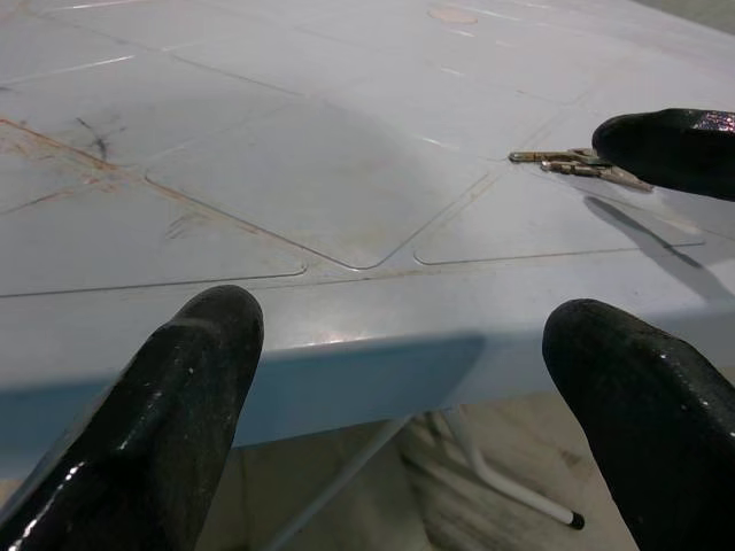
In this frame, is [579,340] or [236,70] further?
[236,70]

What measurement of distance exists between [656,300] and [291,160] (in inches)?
5.91

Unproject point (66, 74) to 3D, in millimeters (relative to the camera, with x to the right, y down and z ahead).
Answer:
(-161, -104, 239)

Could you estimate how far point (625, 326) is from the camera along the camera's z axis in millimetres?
82

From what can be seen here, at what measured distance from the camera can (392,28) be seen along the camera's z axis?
38.8 centimetres

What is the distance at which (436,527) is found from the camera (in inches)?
31.85

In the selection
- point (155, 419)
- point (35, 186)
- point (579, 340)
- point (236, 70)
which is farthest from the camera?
point (236, 70)

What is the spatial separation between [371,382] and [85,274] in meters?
0.089

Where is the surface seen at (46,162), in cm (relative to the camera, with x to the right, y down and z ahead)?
(-12.5, -4.3, 17.5)

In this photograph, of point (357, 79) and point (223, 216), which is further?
point (357, 79)

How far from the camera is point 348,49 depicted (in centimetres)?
33.0

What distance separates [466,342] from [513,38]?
14.59 inches

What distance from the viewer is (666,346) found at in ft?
0.242

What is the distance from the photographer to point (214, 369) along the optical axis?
0.073 meters

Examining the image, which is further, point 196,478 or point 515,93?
point 515,93

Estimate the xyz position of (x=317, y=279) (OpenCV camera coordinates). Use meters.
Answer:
(-0.018, 0.002, 0.146)

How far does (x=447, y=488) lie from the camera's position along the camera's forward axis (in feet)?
2.786

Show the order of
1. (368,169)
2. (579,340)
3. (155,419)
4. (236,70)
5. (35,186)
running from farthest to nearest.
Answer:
(236,70) → (368,169) → (35,186) → (579,340) → (155,419)

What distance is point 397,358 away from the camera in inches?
5.25

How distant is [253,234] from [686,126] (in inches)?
6.86

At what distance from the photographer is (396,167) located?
0.206 metres

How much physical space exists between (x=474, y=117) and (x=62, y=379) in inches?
9.01

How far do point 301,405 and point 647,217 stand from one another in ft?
0.541
